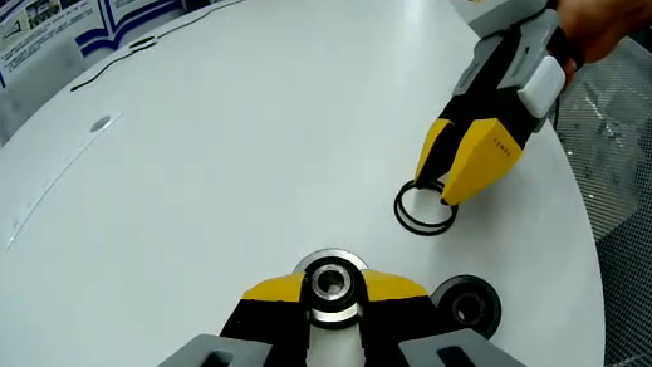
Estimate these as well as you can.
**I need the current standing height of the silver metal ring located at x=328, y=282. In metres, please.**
0.022

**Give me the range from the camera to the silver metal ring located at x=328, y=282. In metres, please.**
0.125

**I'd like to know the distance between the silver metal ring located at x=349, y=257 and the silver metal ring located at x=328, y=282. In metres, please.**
0.017

